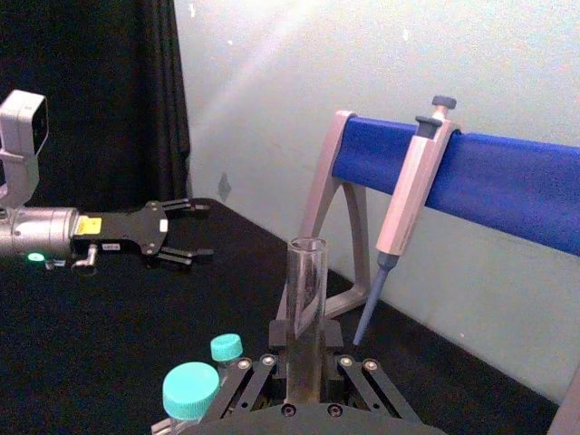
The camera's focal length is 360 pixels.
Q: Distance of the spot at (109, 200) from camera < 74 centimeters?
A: no
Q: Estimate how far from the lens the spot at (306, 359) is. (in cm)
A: Roughly 14.0 centimeters.
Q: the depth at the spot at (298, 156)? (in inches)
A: That's 25.3 inches.
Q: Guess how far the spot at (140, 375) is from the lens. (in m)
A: Its depth is about 0.379 meters.
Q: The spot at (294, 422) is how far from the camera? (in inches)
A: Estimated at 3.7 inches.
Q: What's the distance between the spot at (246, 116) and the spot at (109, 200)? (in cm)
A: About 48.8 centimeters apart.
